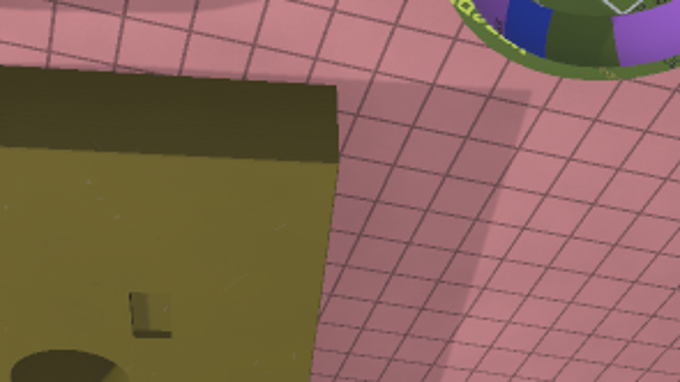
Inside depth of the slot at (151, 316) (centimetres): 0.3
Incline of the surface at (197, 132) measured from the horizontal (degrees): 90
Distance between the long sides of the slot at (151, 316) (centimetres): 1.3
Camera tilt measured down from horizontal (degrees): 42
